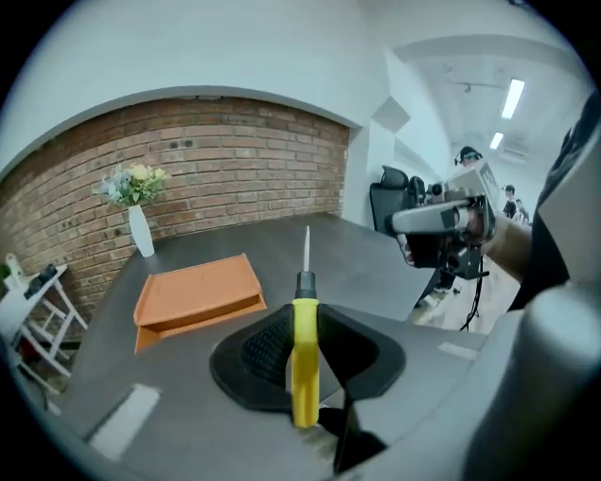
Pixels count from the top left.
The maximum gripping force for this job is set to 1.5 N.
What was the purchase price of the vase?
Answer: The photo cannot show its price.
Find the distance between point column 308, row 295 and the camera. (in millimeters) No need to be exact.
Answer: 108 millimeters.
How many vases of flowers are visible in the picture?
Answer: One vase.
Estimate how far from the lens the screwdriver at column 304, row 359 is. (in millimeters) No need to be exact.
Answer: 89 millimeters.
How far away from the viewer does point column 309, row 138 sit (millimeters)? No need to be exact.
Answer: 793 millimeters.
In this image, which is closer: point column 349, row 255 or the box at column 196, row 293?
Answer: The box at column 196, row 293.
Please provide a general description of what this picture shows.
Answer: The picture shows a wide-angle view of a dark grey table with an orange box and a vase of flowers on it, a yellow and black screwdriver at the gripper in front, a brick wall behind, and people in a room to the right.
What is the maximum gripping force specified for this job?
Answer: 1.5 N.
